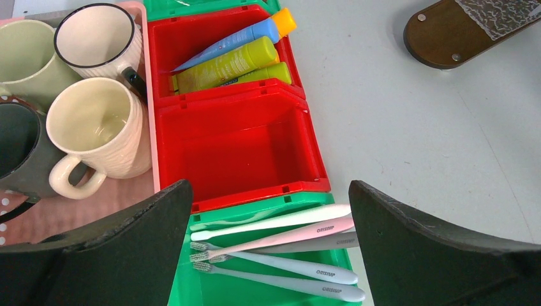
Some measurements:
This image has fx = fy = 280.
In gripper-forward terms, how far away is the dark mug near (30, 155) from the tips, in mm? 89 millimeters
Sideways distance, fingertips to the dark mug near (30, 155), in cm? 23.5 centimeters left
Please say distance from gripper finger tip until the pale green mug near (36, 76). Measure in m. 0.311 meters
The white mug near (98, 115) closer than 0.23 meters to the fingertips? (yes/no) no
